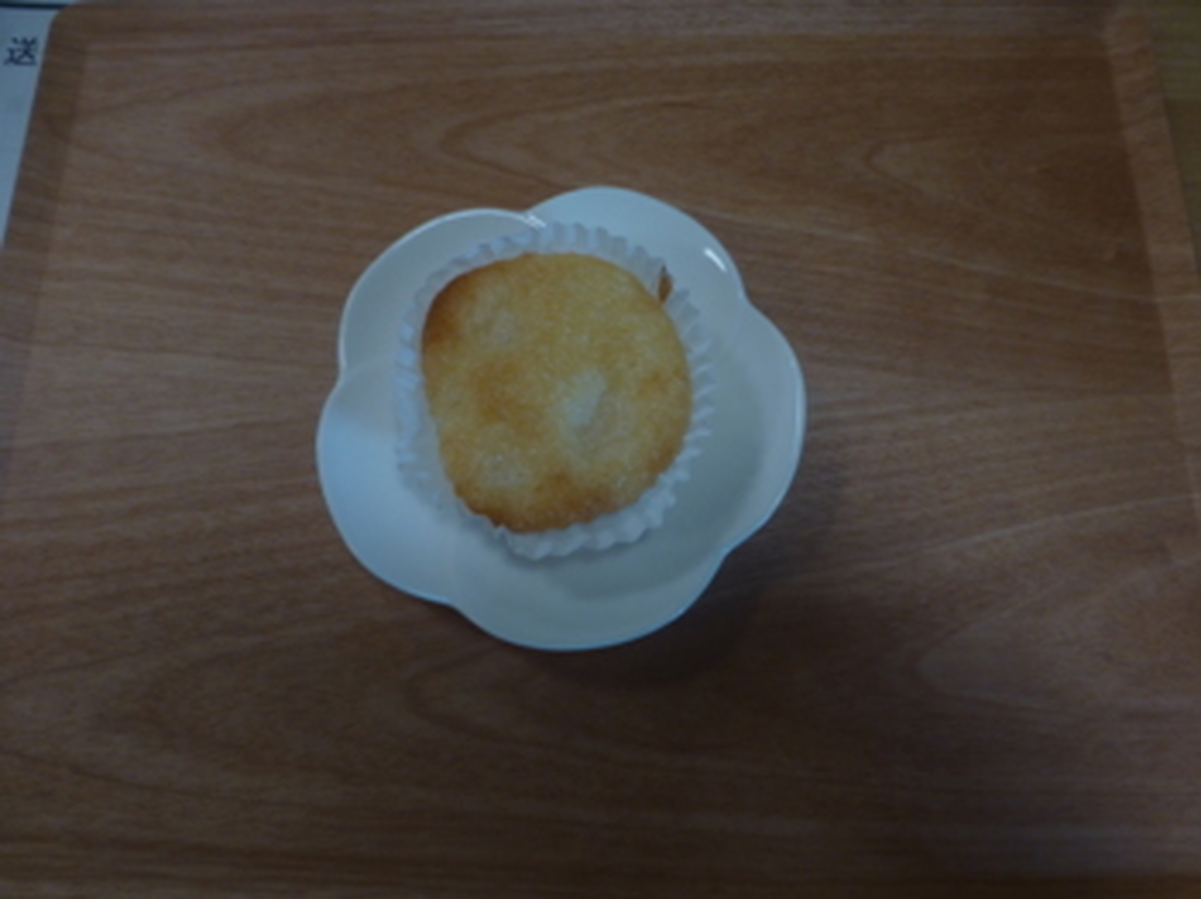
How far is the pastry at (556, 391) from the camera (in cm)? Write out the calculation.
Opposite edges: (556, 253), (556, 528)
Physical span ≈ 7.3 cm
Apparent span = 528 - 253 = 275 px
Focal length ≈ 830 px
Distance from the camera = focal length × physical span / apparent span = 830 × 7.3 / 275 = 22.0 cm
